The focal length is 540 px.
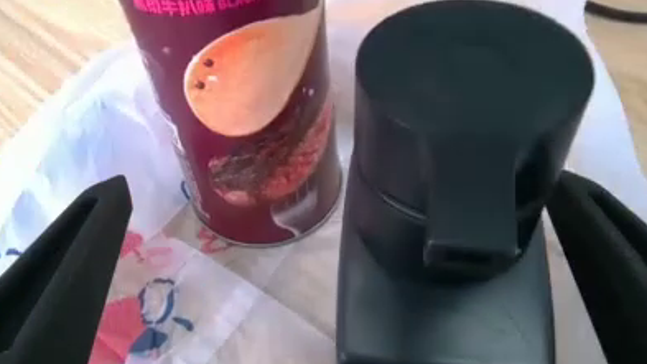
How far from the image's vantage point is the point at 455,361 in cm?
7.9

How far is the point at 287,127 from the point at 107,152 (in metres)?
0.07

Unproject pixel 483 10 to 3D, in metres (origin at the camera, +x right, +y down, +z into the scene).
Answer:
(0.023, -0.025, 0.081)

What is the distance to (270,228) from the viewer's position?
8.10 inches

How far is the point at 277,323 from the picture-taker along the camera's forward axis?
0.19 meters

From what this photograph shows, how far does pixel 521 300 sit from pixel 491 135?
32mm

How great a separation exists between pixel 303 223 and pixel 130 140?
7.3 centimetres

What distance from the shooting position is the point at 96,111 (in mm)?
191

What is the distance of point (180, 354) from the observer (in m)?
0.18

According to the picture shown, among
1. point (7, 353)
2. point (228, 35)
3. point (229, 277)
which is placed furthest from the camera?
point (229, 277)

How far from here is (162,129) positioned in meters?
0.21

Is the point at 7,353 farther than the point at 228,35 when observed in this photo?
No

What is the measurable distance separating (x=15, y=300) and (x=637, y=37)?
312mm

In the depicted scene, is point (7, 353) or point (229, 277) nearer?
point (7, 353)

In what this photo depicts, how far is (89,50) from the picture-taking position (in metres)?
0.28

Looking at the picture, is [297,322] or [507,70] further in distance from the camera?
[297,322]

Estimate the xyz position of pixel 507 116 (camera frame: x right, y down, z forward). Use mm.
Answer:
(23, -8, 68)

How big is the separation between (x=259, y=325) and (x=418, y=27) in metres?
0.14

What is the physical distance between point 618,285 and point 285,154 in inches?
4.55

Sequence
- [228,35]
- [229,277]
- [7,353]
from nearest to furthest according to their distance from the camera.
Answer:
1. [7,353]
2. [228,35]
3. [229,277]

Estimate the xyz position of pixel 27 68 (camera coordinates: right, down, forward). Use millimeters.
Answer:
(-152, -58, 272)

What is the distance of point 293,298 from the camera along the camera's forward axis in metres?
0.20

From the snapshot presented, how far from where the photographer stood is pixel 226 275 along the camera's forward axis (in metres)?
0.20
